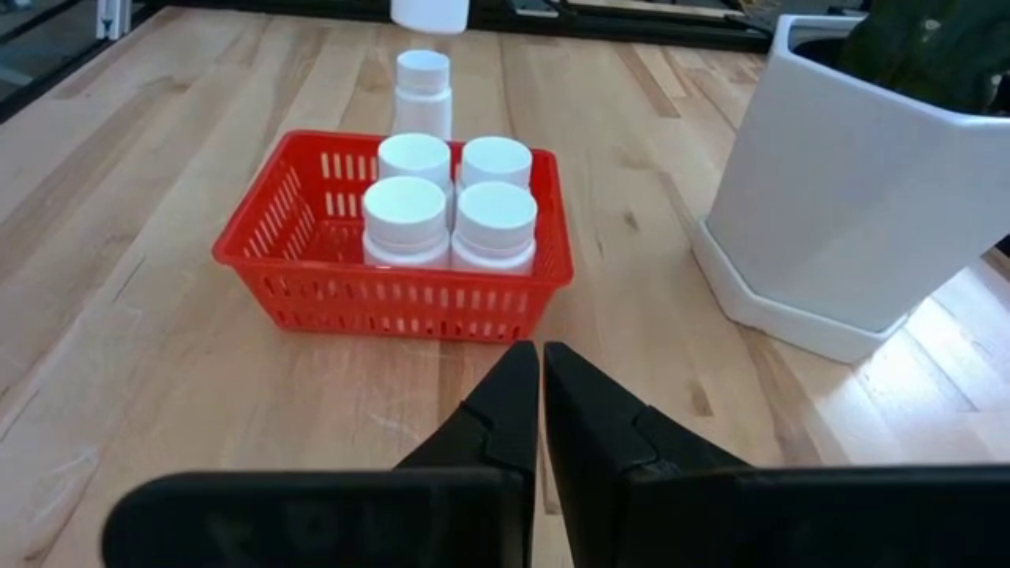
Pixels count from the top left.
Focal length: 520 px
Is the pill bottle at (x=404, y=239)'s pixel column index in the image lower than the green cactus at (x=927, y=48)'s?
Yes.
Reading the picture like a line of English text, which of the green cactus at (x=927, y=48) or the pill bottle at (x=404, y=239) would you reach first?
The pill bottle.
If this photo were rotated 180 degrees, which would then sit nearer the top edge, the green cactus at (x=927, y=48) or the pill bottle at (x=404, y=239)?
The pill bottle.
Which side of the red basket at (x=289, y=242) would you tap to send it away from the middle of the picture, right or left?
Right.
